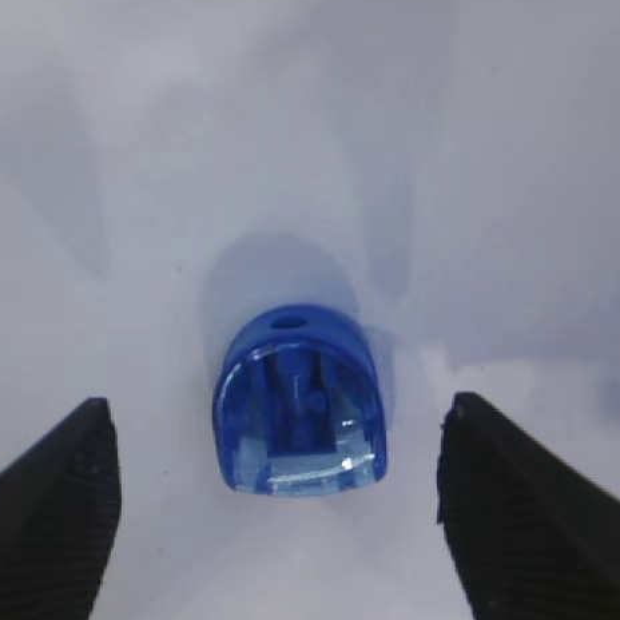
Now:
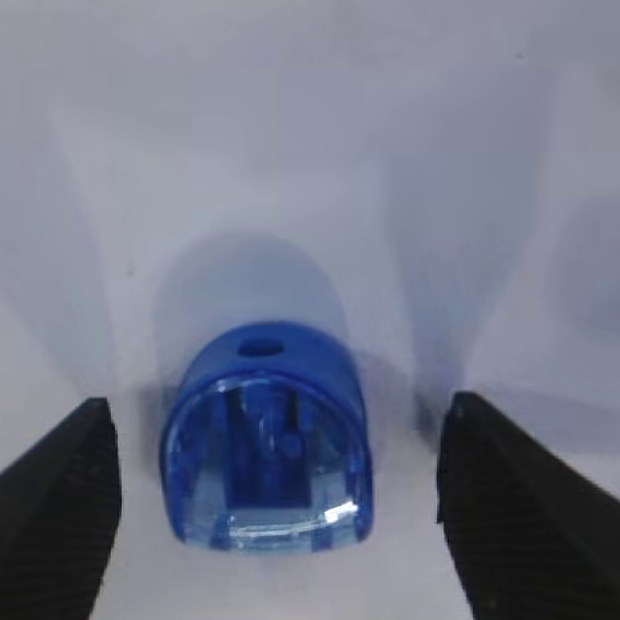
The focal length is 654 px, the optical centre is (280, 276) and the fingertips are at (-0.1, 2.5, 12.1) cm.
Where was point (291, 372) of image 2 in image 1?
[316, 337]
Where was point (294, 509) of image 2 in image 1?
[323, 455]
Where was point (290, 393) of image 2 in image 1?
[315, 355]
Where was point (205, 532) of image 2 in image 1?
[251, 479]
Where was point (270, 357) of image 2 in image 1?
[297, 328]
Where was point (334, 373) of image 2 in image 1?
[350, 339]
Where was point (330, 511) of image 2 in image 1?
[352, 458]
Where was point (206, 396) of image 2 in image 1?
[247, 362]
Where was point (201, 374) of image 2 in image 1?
[241, 347]
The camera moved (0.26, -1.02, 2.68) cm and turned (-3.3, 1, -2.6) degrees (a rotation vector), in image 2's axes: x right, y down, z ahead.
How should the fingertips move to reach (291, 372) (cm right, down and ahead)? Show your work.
Match in image 1: (316, 337)
Lens distortion: small
With the camera's turn undone = (316, 337) rotated by (3.3, -1, 2.6) degrees = (303, 300)
Shift in y = 300 - 372 = -72 px
Pixels from centre = 300 - 276 = 24 px
Depth = (focal length · move down - pixels from centre · move ahead) / shift = (654 · (-1.02) - 24 · 2.68) / (-72) = (-667.08 - 64.32) / (-72) = -731.4 / (-72) = 10.2 cm
Right of the camera = (x - centre x) · depth / focal length = (291 - 280) · 10.2 / 654 = 0.2 cm
Down from the camera = (y - centre y) · depth / focal length = (372 - 276) · 10.2 / 654 = 1.5 cm
Offset = (right, down, depth) - fingertips = (0.2, 1.5, 10.2) - (-0.1, 2.5, 12.1) = (0.3, -1.0, -1.9) cm
Would closing now pinch that exact spot? maybe
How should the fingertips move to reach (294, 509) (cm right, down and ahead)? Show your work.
Match in image 1: (323, 455)
Lens distortion: small
With the camera's turn undone = (323, 455) rotated by (3.3, -1, 2.6) degrees = (304, 416)
Shift in y = 416 - 509 = -93 px
Pixels from centre = 416 - 276 = 140 px
Depth = (focal length · move down - pixels from centre · move ahead) / shift = (654 · (-1.02) - 140 · 2.68) / (-93) = (-667.08 - 375.2) / (-93) = -1042.28 / (-93) = 11.2 cm
Right of the camera = (x - centre x) · depth / focal length = (294 - 280) · 11.2 / 654 = 0.2 cm
Down from the camera = (y - centre y) · depth / focal length = (509 - 276) · 11.2 / 654 = 4.0 cm
Offset = (right, down, depth) - fingertips = (0.2, 4.0, 11.2) - (-0.1, 2.5, 12.1) = (0.3, 1.5, -0.9) cm
Would closing now pinch that exact spot? yes
